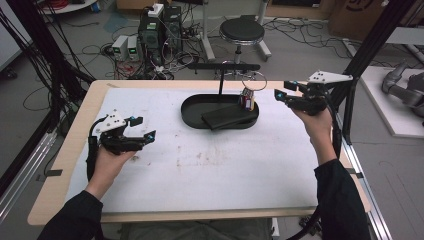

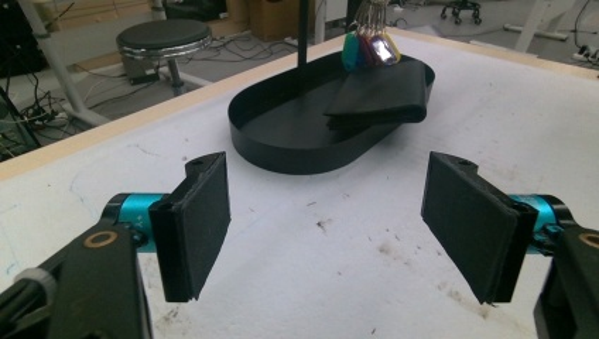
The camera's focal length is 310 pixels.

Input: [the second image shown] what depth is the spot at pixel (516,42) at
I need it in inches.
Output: 91.8
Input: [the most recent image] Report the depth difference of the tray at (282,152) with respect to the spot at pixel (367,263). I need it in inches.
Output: 2.3
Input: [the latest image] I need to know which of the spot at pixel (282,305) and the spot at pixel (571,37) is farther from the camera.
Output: spot at pixel (571,37)
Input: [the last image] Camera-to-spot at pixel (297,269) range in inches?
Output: 8.3
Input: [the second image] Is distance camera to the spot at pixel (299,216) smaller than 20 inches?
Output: Yep.
